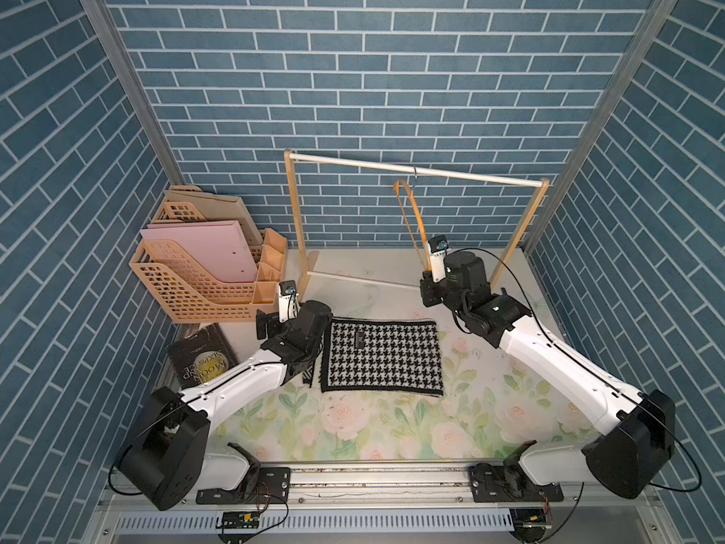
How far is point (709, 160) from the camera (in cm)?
63.0
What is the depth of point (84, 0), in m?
0.687
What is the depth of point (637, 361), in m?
0.786
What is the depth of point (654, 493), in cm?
75.0
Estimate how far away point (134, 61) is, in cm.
79.7
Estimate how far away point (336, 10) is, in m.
0.722
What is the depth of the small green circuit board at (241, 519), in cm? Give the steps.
Physical size ≈ 8.2 cm
Endpoints: (223, 519), (259, 519)
Size in pixels = 259 − 223 = 36 px
Focal length ≈ 330 px
Depth = focal length × physical size ÷ size in pixels = 330 × 8.2 ÷ 36 = 75.2 cm
